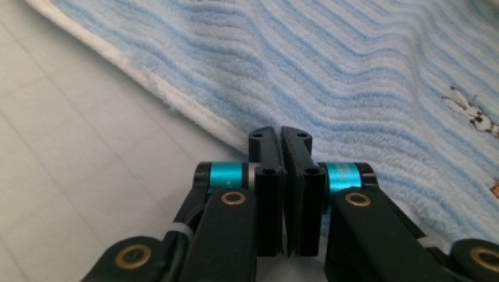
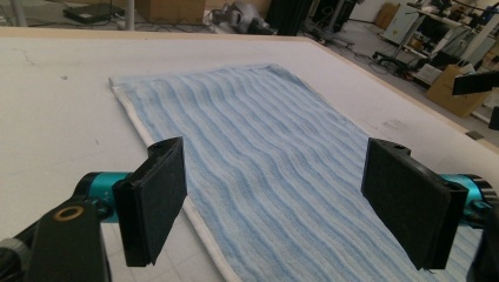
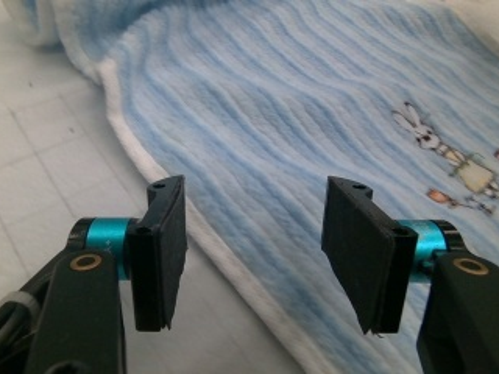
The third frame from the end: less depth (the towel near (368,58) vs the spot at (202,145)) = the spot at (202,145)
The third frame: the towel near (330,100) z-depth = 17.4 centimeters
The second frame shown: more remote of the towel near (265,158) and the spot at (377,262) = the towel near (265,158)
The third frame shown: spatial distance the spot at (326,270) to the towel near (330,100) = 8.9 centimeters
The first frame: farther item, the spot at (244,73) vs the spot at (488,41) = the spot at (488,41)
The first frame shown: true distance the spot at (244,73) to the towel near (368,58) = 8.4 centimeters
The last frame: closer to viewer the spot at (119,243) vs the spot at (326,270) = the spot at (119,243)
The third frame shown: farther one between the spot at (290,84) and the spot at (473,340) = the spot at (290,84)
